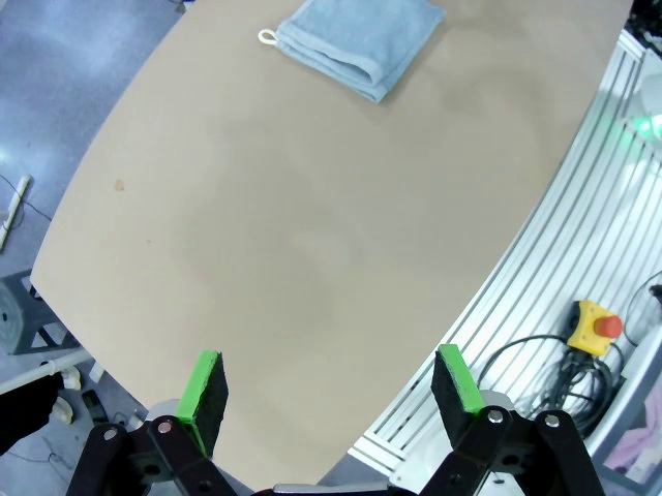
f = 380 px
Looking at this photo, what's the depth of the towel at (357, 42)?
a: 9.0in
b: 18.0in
b
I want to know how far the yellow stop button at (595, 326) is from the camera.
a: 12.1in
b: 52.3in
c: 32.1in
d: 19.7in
d
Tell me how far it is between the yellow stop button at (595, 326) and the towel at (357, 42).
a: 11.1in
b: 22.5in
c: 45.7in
b
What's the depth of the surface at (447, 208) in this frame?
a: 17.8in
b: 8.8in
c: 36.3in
a
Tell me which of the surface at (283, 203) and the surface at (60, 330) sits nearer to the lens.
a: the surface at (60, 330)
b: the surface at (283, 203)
b
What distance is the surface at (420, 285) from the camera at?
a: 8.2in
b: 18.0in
b
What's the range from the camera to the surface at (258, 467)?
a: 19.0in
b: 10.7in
a
